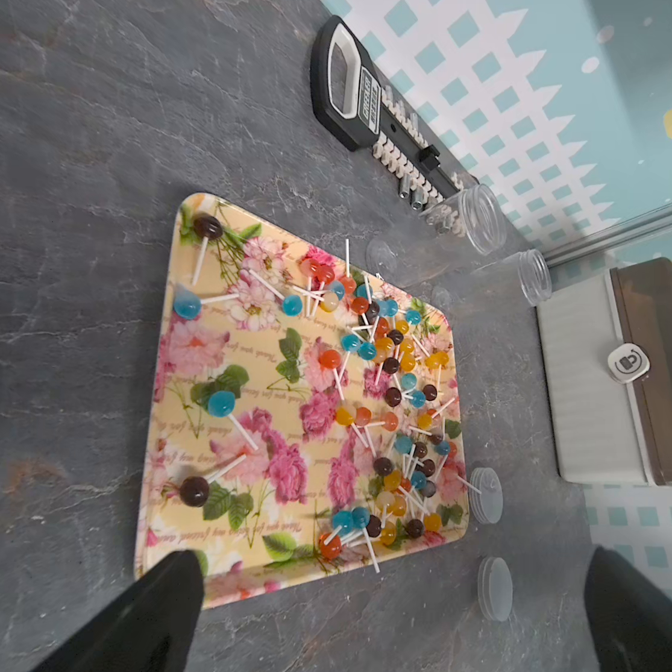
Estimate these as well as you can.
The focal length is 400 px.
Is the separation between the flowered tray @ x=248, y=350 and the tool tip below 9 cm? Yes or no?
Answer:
no
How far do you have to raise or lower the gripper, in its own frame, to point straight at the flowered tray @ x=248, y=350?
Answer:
down 2.8 cm
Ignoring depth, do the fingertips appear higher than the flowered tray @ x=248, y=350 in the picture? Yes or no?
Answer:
no
